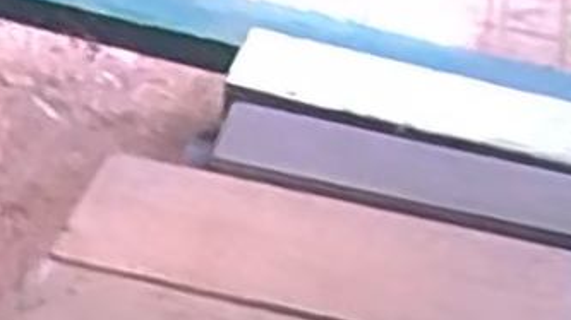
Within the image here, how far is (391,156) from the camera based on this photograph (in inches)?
32.98

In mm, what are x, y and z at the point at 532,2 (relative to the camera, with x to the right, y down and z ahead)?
(243, -155, 1237)

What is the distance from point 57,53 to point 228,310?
1.641 metres

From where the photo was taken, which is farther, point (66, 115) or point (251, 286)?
point (66, 115)

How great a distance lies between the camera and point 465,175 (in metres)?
0.831

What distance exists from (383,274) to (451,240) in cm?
6.3

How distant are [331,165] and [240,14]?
250 millimetres

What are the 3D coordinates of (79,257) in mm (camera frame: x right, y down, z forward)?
(-114, 54, 714)

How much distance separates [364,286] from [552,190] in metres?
0.179

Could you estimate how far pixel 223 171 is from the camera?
2.646 ft

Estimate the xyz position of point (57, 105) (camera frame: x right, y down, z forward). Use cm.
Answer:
(-39.6, -9.6, 223.0)

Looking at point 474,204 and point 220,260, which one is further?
point 474,204

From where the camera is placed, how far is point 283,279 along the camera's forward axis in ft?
2.365

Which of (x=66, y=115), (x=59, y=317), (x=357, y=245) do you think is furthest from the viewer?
(x=66, y=115)

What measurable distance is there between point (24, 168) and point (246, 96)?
4.006 feet

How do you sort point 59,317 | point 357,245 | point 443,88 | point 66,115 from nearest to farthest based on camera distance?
point 59,317
point 357,245
point 443,88
point 66,115

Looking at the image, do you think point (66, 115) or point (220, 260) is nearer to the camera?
point (220, 260)

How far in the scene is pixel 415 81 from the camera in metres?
0.952

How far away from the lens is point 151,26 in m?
1.035

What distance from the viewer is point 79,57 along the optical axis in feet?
7.447

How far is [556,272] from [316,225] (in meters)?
0.148

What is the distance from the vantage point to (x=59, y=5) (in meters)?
1.046

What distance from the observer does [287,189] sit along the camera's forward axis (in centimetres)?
80.2
